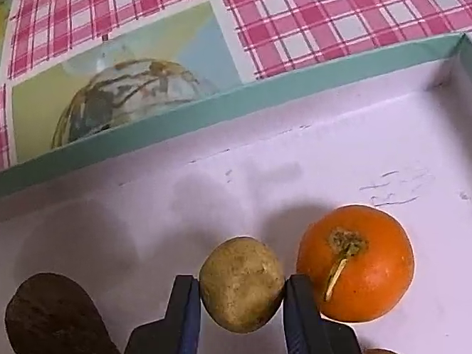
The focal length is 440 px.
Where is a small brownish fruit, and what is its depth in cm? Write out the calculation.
Location: (240, 276)
Endpoints: (213, 250), (270, 319)
Apparent span = √((270 − 213)² + (319 − 250)²) = 89 px
True span ≈ 2.5 cm
Distance from the camera = focal length × true span / apparent span = 440 × 2.5 / 89 = 12.4 cm
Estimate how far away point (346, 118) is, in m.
0.172
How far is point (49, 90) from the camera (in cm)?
20.5
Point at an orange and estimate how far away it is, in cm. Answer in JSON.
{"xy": [354, 253], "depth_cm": 11.8}
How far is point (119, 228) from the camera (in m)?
0.171
